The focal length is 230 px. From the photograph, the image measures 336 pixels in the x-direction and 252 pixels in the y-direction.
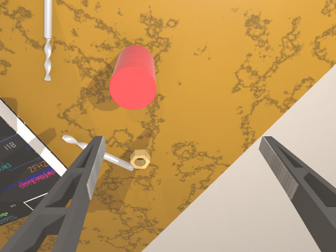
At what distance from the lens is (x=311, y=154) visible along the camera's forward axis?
5.256ft

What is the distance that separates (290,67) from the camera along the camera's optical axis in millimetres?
284

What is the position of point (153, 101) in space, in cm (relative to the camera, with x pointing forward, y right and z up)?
(29.3, -1.9, 3.3)

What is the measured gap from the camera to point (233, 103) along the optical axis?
306 mm

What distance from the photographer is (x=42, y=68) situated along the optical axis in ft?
0.840

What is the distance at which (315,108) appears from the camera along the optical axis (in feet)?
4.563

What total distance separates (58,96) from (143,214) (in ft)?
0.859

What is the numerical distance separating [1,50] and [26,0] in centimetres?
6.5

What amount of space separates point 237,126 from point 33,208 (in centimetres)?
34.2

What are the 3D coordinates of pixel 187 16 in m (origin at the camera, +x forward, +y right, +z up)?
(0.240, 0.021, 0.118)

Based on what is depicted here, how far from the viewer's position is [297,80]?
0.967 feet

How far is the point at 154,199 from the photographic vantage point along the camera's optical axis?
15.79 inches

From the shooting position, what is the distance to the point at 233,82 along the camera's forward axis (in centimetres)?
28.9

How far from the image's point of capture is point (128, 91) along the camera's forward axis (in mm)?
200

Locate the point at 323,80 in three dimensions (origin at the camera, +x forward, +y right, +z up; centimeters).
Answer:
(129.1, 86.0, 25.5)

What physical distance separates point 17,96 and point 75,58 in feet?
0.308

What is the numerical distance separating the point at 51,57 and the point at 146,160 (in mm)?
185

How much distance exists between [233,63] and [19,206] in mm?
380
